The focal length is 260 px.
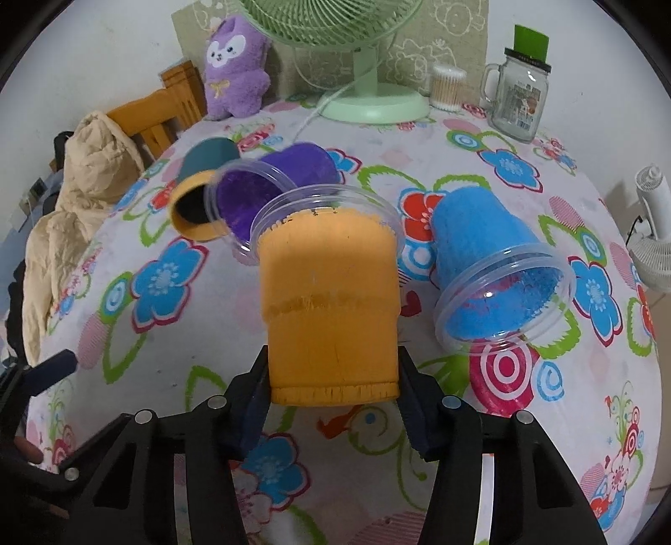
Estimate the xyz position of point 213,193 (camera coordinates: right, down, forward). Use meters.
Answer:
(-0.078, -0.061, 0.147)

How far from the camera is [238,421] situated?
6.9 centimetres

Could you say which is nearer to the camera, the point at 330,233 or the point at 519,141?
the point at 330,233

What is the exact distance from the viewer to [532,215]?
0.595 feet

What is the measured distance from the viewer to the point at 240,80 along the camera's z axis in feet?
1.000

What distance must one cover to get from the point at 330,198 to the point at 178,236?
18.8 centimetres

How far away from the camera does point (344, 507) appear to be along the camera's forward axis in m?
0.095

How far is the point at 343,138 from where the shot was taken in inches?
10.57

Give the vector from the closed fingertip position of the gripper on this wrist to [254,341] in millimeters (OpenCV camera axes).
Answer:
(-49, -3, 20)

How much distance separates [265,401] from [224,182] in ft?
0.432

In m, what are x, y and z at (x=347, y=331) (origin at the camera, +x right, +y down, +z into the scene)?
(0.005, 0.015, 0.085)

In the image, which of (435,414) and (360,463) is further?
(360,463)

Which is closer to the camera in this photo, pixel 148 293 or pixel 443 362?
pixel 443 362

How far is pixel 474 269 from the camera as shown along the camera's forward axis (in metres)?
0.088

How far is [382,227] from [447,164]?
0.616 ft

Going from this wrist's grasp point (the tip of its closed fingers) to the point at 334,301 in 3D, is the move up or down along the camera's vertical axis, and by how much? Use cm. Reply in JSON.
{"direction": "up", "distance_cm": 3.2}

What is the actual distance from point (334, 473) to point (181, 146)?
1.603 ft

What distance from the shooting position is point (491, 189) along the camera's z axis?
20.2 cm

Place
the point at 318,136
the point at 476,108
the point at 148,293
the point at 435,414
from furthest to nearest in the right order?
1. the point at 476,108
2. the point at 318,136
3. the point at 148,293
4. the point at 435,414

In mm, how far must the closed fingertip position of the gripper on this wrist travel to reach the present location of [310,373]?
47

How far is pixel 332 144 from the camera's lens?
10.33 inches

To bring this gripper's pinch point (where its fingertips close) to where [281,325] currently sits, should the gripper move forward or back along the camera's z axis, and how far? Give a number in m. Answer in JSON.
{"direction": "back", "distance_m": 0.037}

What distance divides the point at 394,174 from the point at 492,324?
0.160 metres

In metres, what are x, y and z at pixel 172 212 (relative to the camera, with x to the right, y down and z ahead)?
(-0.123, -0.057, 0.163)

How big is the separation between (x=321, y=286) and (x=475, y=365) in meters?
0.104

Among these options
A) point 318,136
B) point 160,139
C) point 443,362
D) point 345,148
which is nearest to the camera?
point 443,362

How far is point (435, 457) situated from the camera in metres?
0.062
